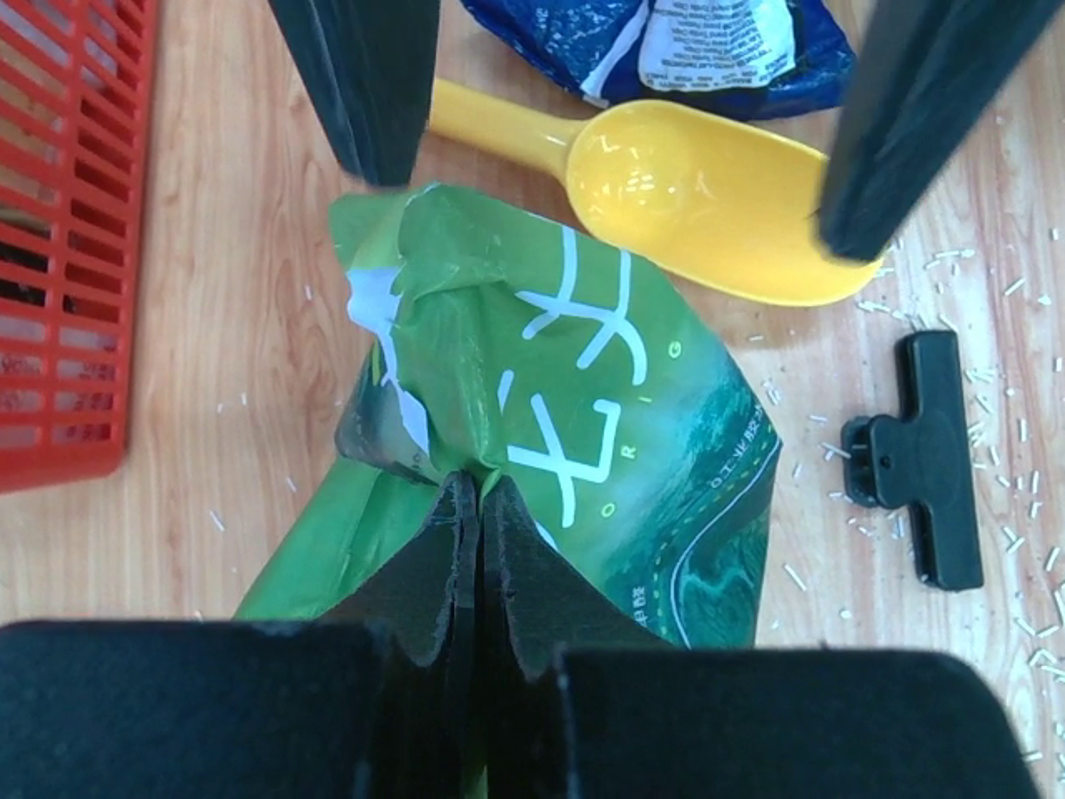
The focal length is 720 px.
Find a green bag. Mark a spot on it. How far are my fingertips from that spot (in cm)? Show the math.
Where the fingertips would meet: pixel (480, 490), depth ≈ 14.9 cm
Green bag: pixel (584, 416), depth ≈ 15.8 cm
Forward = object depth - fingertip depth = 15.8 - 14.9 = 0.9 cm
Right of the fingertips ≈ 2.3 cm
Down from the fingertips ≈ -1.5 cm
Total distance = sqrt(forward^2 + right^2 + down^2) = sqrt(0.9^2 + 2.3^2 + (-1.5)^2) = 2.9 cm
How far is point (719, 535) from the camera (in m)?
0.20
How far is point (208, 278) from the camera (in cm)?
36.7
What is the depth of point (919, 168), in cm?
6.4
